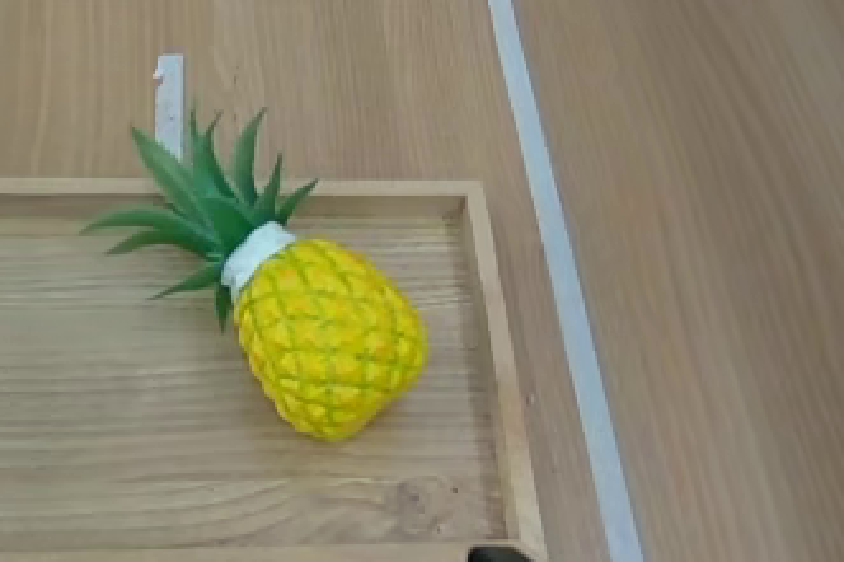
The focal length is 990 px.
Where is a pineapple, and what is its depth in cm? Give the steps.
Position in the image: (331, 342)
Edges: (132, 131), (397, 395)
Span in pixels = sqrt((397 - 132)^2 + (395 - 131)^2) = 374 px
Actual span: about 13.0 cm
Depth = focal length * actual span / span in pixels = 990 * 13.0 / 374 = 34.4 cm
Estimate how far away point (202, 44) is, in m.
0.466
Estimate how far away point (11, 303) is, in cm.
38.0
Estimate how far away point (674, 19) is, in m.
0.493
